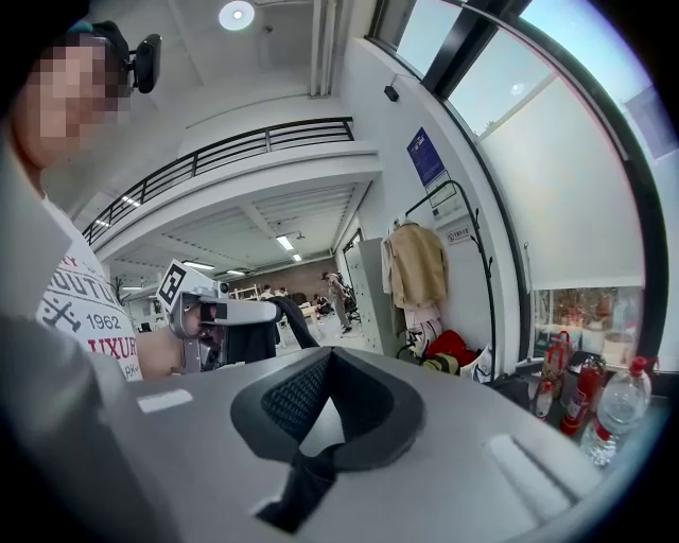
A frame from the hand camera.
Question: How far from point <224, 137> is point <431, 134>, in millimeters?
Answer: 3045

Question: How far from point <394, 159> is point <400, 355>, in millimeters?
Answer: 2377

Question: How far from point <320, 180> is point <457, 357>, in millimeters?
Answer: 2370

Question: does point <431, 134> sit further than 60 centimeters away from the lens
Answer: Yes

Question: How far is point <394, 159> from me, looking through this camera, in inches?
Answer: 63.9

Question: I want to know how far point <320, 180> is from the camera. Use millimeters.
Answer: 1954

